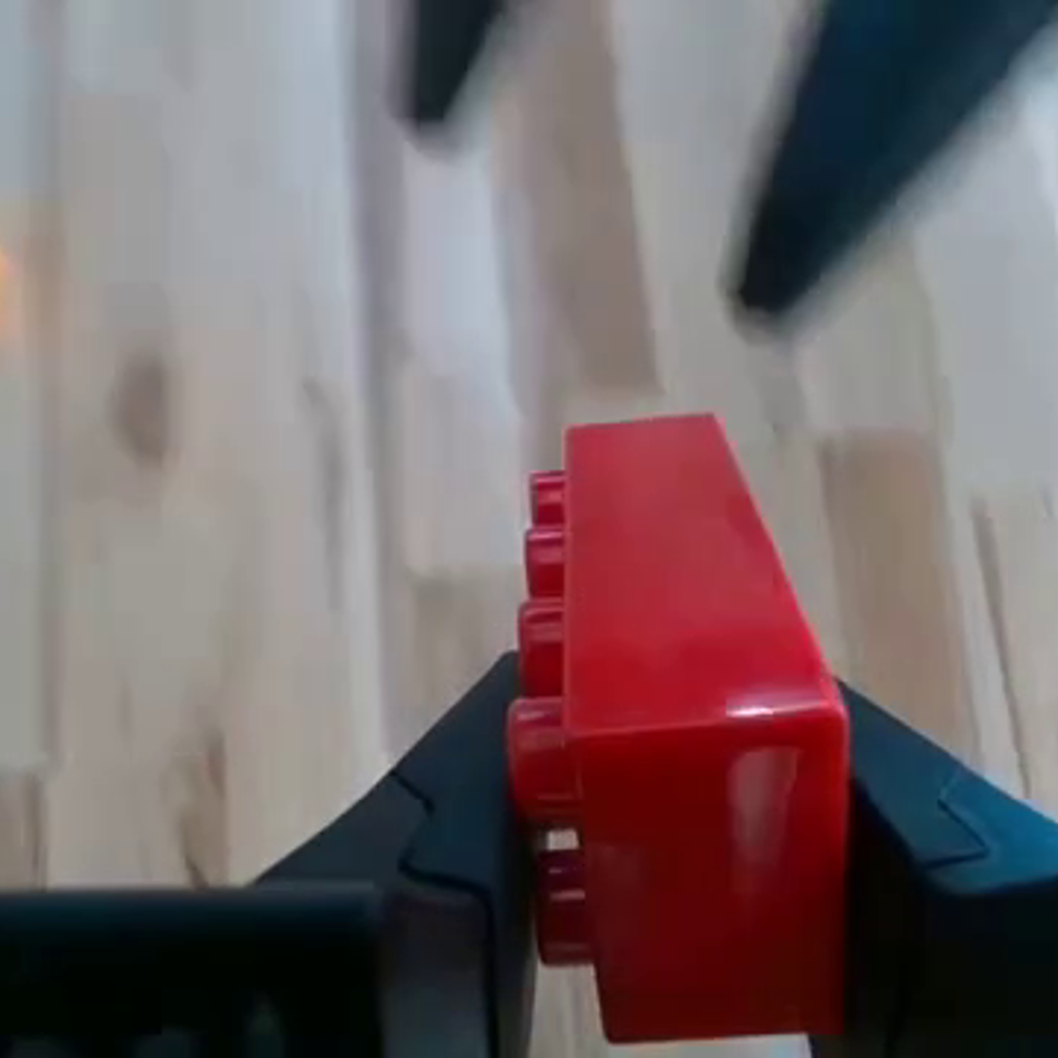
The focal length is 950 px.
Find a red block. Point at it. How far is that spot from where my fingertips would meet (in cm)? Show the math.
Where the fingertips would meet: at (647, 694), depth ≈ 10.9 cm
Red block: at (677, 733), depth ≈ 6.8 cm
Ahead = object depth − fingertip depth = 6.8 − 10.9 = -4.1 cm
Right of the fingertips ≈ -0.2 cm
Down from the fingertips ≈ -0.4 cm
Straight-line distance = √(ahead² + right² + down²) = √((-4.1)² + (-0.2)² + (-0.4)²) = 4.1 cm
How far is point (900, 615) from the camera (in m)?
0.277
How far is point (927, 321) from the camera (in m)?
0.296
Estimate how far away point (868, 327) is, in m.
0.295
